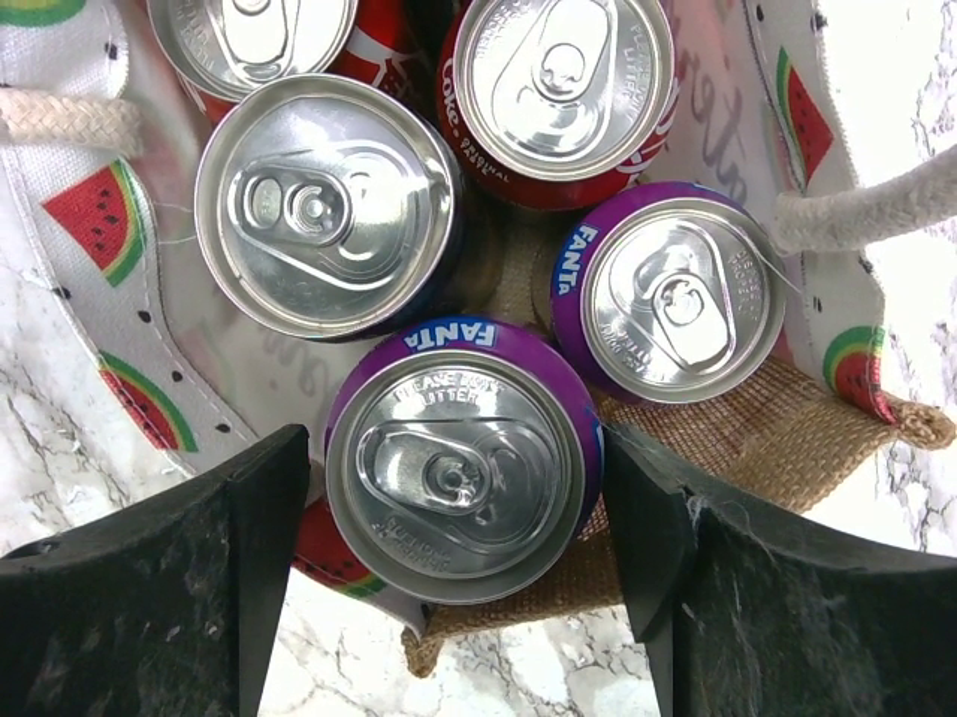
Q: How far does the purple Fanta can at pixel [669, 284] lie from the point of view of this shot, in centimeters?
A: approximately 15.1 cm
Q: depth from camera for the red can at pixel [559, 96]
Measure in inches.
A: approximately 5.6 in
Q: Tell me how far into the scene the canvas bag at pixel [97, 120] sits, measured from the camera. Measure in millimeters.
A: approximately 139 mm
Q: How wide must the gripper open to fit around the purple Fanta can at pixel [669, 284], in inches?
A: approximately 2.3 in
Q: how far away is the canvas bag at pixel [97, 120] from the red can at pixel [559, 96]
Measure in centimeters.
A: approximately 11.1 cm
